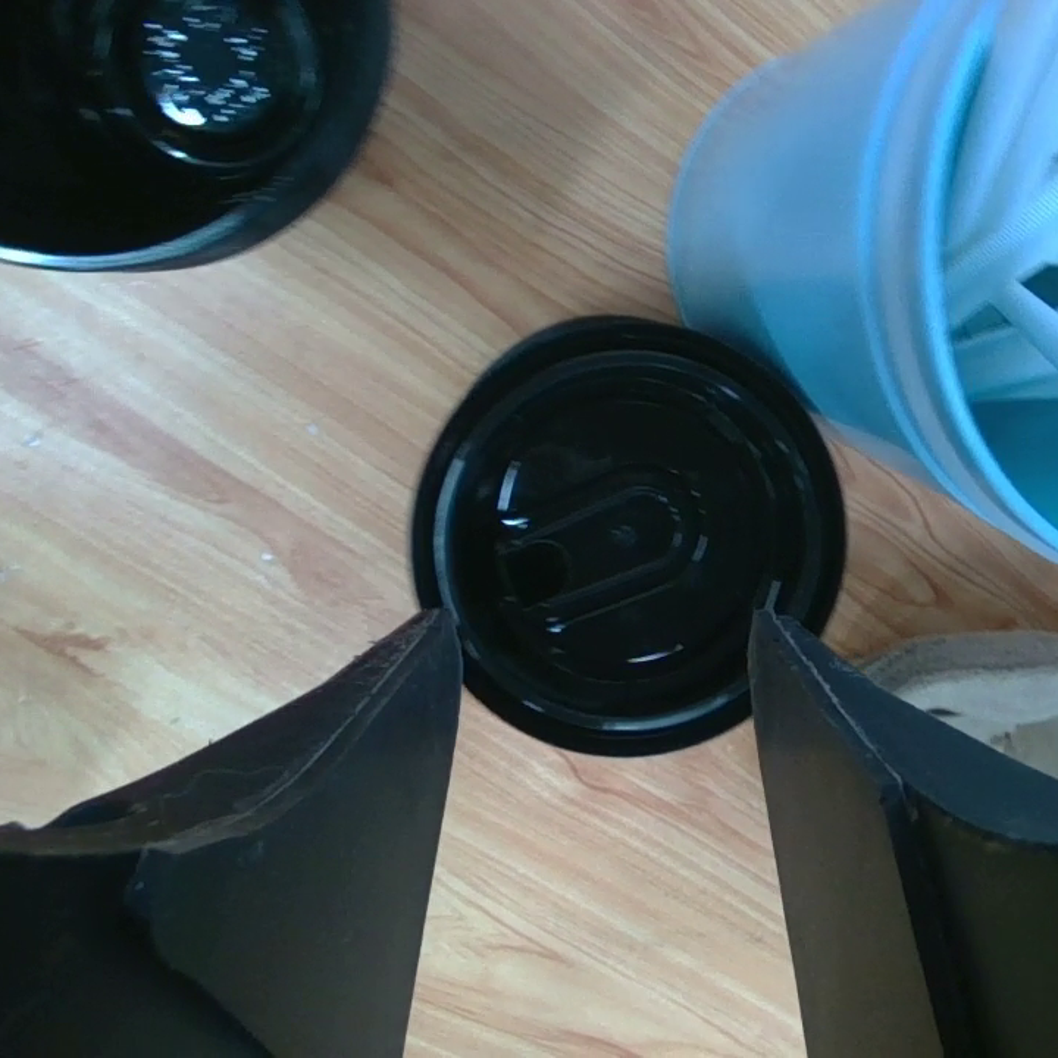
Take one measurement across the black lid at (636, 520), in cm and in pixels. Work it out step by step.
Actual span: about 9.1 cm
Edges: (482, 700), (767, 368)
Span in the image = sqrt((767 - 482)^2 + (700 - 368)^2) = 438 px
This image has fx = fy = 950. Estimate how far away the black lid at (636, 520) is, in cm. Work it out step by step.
Depth = focal length * actual span / span in the image = 950 * 9.1 / 438 = 19.7 cm
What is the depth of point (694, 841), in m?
0.321
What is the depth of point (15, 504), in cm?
26.1
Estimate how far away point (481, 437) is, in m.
0.190
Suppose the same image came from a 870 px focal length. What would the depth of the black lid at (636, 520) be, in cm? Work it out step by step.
Depth = focal length * actual span / span in the image = 870 * 9.1 / 438 = 18.1 cm
